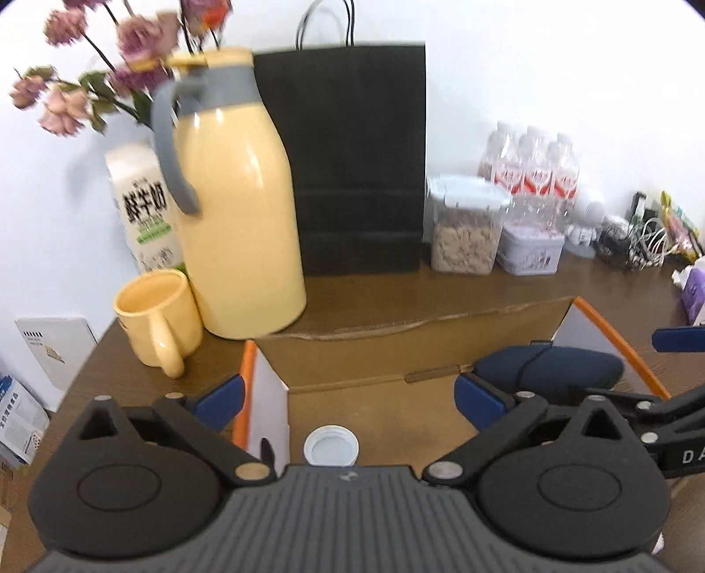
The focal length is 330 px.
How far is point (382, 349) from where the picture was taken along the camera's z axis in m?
0.28

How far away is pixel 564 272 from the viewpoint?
475 mm

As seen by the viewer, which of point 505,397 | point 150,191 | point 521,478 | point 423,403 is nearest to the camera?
point 521,478

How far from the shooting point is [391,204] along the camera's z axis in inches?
17.04

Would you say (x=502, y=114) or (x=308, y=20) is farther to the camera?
(x=502, y=114)

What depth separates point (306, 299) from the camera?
41.8cm

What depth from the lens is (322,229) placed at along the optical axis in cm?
45.3

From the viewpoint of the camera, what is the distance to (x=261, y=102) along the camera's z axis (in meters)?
0.29

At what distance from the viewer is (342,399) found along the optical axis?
28.9cm

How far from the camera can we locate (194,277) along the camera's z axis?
33.3cm

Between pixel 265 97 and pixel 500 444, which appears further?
pixel 265 97

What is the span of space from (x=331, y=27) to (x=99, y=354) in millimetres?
575

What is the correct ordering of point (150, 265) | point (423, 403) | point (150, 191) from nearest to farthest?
point (423, 403)
point (150, 191)
point (150, 265)

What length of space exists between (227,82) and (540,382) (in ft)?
1.22

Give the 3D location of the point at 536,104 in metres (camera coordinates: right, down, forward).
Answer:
(0.327, -0.334, 0.440)

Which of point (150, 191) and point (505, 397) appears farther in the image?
point (150, 191)

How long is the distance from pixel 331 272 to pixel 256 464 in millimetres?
425

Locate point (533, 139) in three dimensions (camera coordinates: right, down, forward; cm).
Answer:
(31.5, -26.7, 45.7)

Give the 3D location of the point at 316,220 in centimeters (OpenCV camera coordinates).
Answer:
(-4.8, -10.2, 44.6)

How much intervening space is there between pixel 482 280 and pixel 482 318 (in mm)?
198

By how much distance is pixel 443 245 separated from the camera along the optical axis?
17.86 inches

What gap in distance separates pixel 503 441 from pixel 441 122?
524 millimetres

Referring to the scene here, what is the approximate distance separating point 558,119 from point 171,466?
678 millimetres
